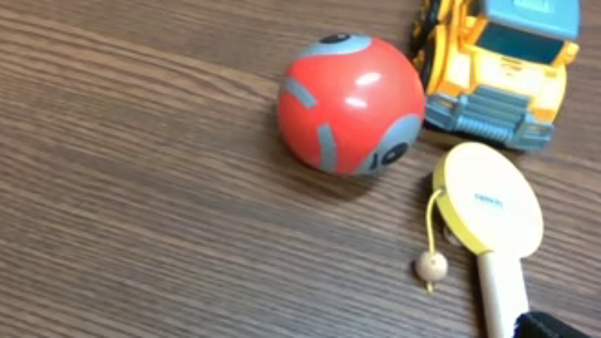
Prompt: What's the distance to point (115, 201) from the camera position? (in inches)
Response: Approx. 9.2 in.

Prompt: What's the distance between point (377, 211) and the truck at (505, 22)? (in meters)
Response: Approx. 0.092 m.

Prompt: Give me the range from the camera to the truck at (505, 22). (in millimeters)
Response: Approx. 246 mm.

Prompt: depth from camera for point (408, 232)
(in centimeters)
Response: Approx. 25.4 cm.

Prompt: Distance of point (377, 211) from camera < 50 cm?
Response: Yes.

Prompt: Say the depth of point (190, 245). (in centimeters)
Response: Approx. 23.0 cm.

